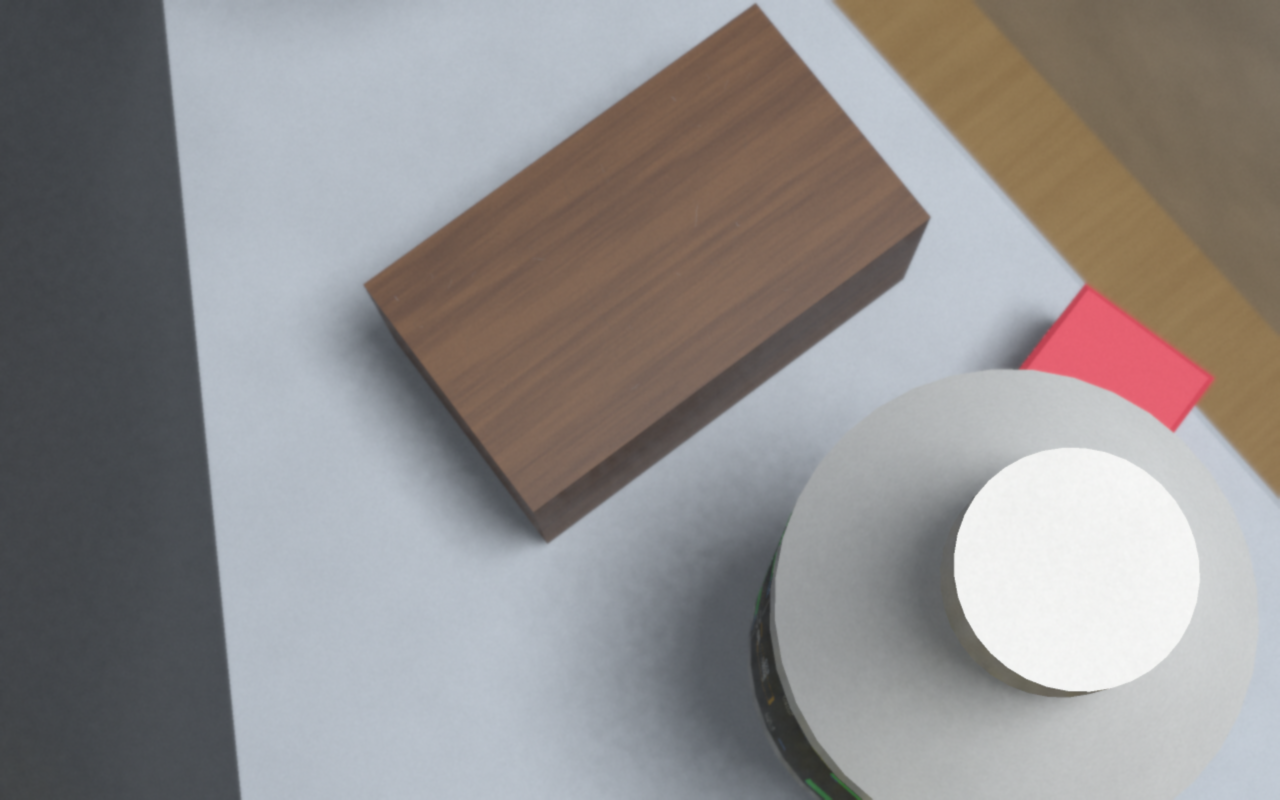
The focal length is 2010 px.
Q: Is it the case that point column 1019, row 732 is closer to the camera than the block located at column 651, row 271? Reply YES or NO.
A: YES
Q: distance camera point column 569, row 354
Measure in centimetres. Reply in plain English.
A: Its depth is about 35.5 cm.
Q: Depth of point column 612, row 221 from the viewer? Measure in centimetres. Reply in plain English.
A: Somewhere near 36.0 cm.
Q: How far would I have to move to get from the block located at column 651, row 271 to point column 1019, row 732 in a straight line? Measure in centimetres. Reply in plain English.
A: Roughly 12.4 cm.
